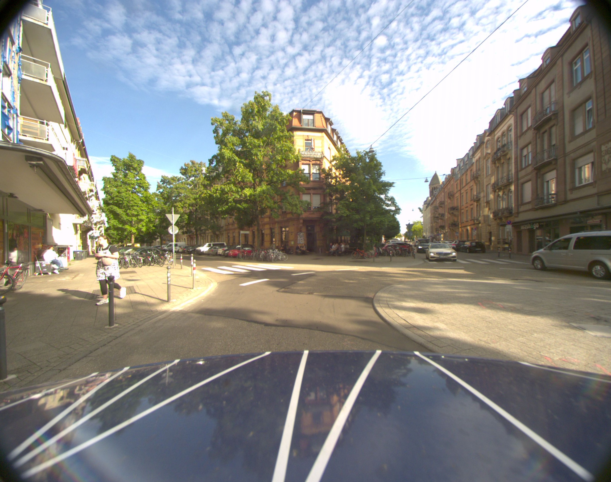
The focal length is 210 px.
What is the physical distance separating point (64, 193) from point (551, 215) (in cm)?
2719

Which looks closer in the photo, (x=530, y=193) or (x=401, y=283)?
(x=401, y=283)

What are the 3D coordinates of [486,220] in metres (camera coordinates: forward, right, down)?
(30.67, 25.76, -3.25)

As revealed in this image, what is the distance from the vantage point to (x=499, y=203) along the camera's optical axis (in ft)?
88.7

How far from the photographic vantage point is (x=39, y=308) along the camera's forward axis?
5.57 m

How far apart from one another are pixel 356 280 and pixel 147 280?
9368mm

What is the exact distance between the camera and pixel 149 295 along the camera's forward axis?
272 inches

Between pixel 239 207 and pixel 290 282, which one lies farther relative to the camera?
pixel 239 207

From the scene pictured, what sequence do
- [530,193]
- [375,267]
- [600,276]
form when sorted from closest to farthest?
[600,276]
[375,267]
[530,193]

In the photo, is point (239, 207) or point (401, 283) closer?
point (401, 283)

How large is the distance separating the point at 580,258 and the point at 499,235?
76.1ft

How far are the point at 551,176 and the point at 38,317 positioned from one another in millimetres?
30120

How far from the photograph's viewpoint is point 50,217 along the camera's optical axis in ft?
46.4

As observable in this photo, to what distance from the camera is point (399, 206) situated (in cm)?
1911

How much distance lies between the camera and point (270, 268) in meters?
14.7

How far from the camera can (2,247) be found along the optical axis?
7727 mm

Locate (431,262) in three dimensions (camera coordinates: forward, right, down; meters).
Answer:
(16.75, 9.75, 1.46)

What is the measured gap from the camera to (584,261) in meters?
8.31

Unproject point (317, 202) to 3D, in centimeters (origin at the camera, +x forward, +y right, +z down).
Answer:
(2617, 132, -495)

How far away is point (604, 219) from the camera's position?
1273 cm

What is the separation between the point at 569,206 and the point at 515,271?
35.6 feet

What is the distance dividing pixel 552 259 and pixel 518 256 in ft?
37.2

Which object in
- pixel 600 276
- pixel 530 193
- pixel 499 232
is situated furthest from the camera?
pixel 499 232
